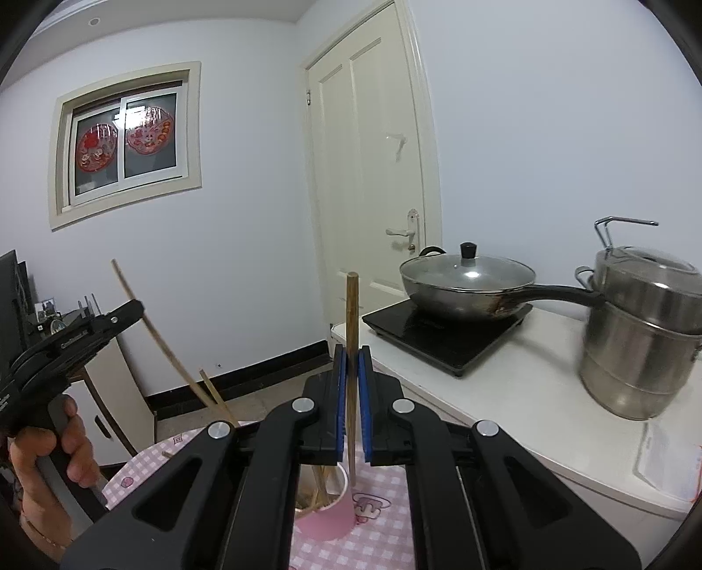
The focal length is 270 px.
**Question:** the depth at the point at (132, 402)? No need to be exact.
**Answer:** 102 centimeters

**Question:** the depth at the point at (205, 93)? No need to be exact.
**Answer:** 114 centimeters

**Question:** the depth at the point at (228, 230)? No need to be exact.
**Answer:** 144 centimeters

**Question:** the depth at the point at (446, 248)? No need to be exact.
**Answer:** 90 centimeters

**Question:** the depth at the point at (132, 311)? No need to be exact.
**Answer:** 18 centimeters

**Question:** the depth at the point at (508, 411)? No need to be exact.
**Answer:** 33 centimeters

